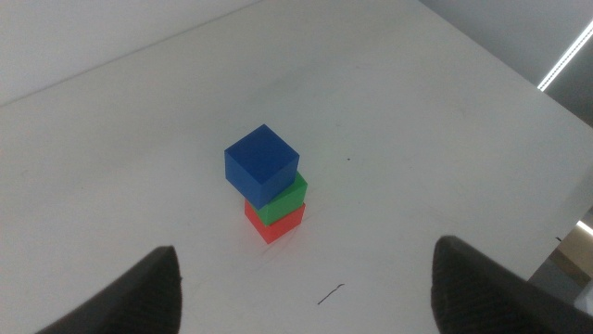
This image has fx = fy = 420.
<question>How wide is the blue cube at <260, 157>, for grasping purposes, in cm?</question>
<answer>about 7.0 cm</answer>
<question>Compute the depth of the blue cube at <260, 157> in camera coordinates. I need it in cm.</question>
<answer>about 40.2 cm</answer>
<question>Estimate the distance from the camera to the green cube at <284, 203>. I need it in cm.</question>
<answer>about 44.5 cm</answer>
